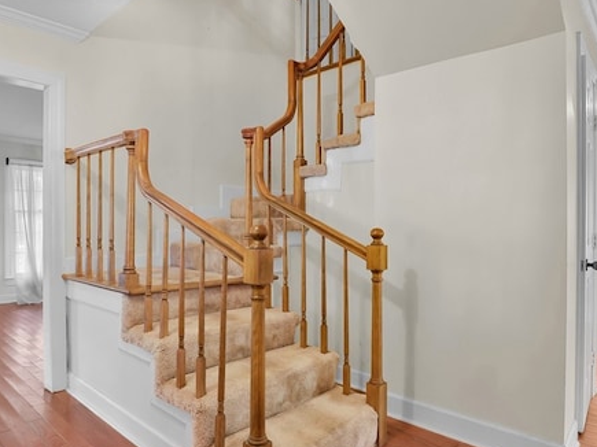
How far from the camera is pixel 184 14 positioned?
12.2 feet

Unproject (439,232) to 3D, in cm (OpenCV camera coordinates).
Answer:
(78, 5, 236)

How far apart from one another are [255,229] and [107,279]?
1560 millimetres

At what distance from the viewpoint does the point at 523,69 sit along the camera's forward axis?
2084 millimetres

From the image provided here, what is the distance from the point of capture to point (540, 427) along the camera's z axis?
2017mm

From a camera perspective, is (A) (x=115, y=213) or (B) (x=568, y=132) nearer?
(B) (x=568, y=132)

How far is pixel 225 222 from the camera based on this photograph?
11.1 ft

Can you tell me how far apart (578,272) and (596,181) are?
113cm

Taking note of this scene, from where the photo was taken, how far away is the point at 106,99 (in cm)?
311

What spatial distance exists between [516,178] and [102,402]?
8.47 feet

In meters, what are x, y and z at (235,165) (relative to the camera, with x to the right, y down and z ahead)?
(-0.62, -0.56, 4.08)

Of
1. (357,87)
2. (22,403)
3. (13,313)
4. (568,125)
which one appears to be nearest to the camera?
(568,125)

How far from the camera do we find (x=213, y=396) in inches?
71.6

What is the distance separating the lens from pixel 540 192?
6.69ft

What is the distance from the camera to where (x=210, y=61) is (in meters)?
3.94

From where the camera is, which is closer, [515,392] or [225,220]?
[515,392]

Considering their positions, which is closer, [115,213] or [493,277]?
[493,277]

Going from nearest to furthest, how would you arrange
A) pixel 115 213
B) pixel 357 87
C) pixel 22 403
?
pixel 22 403 < pixel 115 213 < pixel 357 87

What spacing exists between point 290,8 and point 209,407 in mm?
4362

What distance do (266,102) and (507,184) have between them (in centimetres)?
291

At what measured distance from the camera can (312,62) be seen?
124 inches

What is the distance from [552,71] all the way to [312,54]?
3005mm

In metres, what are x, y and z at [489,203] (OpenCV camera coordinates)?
(0.97, -0.10, 2.19)
